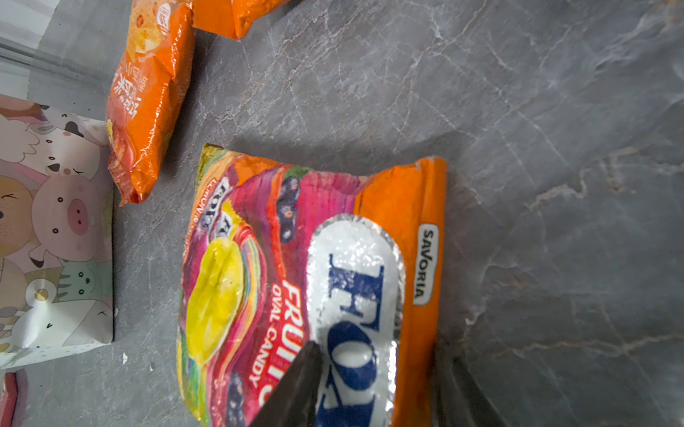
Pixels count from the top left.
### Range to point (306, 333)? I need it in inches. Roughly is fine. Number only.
4

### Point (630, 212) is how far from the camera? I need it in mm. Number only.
68

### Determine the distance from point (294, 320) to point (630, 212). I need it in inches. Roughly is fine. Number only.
4

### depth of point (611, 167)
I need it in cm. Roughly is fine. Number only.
7

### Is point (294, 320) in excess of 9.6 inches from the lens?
No.

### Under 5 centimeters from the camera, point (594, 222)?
No.

